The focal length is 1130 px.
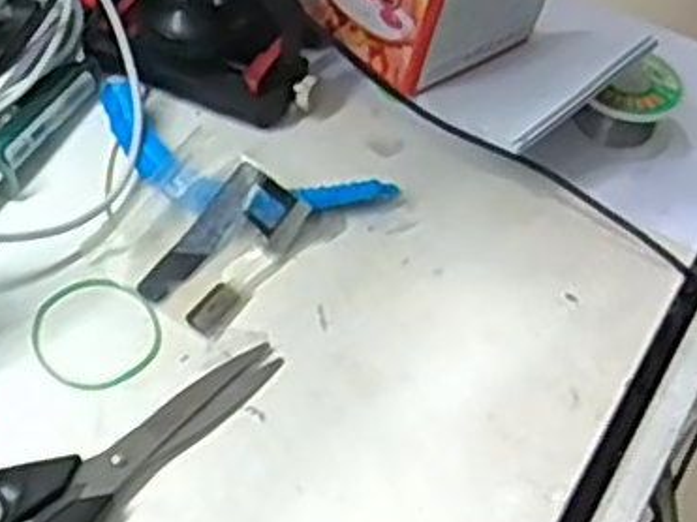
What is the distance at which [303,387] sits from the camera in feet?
1.484

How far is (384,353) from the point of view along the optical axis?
0.465 metres

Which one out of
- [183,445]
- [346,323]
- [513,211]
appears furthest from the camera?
[513,211]

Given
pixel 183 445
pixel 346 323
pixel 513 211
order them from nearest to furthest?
pixel 183 445, pixel 346 323, pixel 513 211

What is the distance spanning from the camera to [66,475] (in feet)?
1.321

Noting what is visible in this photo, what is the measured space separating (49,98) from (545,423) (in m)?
0.266

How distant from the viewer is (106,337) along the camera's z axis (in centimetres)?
45.4

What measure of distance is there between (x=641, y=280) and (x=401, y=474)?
0.476 ft

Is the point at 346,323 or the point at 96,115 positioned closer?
the point at 346,323

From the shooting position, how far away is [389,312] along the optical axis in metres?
0.479

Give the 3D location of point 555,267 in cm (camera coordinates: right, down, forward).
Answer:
(9.0, 0.2, 50.5)

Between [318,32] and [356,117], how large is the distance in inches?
1.98

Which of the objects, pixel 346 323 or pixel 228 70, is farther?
pixel 228 70

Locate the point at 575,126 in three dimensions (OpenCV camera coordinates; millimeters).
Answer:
(110, -66, 556)

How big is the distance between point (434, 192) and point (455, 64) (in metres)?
0.068

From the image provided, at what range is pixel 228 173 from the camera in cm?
49.7

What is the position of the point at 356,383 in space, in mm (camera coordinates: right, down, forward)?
(3, 49, 456)

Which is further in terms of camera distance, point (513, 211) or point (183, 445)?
point (513, 211)

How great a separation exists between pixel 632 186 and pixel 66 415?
0.281 meters

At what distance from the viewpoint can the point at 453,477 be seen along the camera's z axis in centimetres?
43.4

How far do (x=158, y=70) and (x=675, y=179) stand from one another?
25.2cm

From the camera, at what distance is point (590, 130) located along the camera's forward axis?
0.557 meters

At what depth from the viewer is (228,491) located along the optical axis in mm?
420
